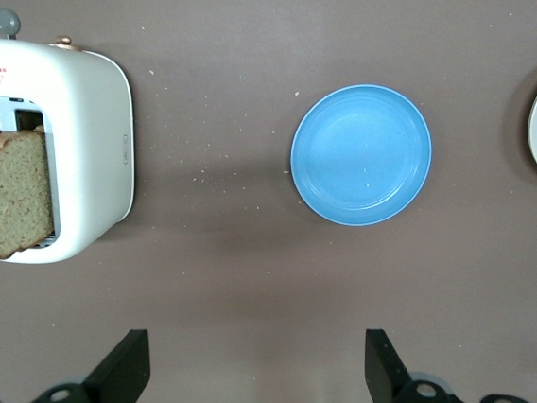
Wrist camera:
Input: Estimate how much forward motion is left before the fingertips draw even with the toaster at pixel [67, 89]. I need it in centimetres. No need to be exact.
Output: Around 19 centimetres forward.
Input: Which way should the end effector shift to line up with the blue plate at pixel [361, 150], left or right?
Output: Hmm, right.
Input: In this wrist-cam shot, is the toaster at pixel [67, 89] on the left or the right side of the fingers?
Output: Should be left.
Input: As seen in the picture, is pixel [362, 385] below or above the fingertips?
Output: Pixel [362, 385] appears below the fingertips in the picture.
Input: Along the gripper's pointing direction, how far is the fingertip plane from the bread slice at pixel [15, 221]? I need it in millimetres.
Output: 173 millimetres along the approach axis.
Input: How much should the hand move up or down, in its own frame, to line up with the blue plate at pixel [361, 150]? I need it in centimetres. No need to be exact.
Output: Move 10 centimetres up.
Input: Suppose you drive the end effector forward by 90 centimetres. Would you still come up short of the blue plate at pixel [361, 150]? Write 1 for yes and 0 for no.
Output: 0
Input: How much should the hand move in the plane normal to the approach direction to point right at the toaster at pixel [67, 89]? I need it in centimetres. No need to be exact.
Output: It's 19 centimetres to the left and 15 centimetres up.
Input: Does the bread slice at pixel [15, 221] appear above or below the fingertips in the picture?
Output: In the picture, the bread slice at pixel [15, 221] is above the fingertips.
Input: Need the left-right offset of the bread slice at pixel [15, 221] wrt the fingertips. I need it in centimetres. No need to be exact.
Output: Maybe 24 centimetres to the left.
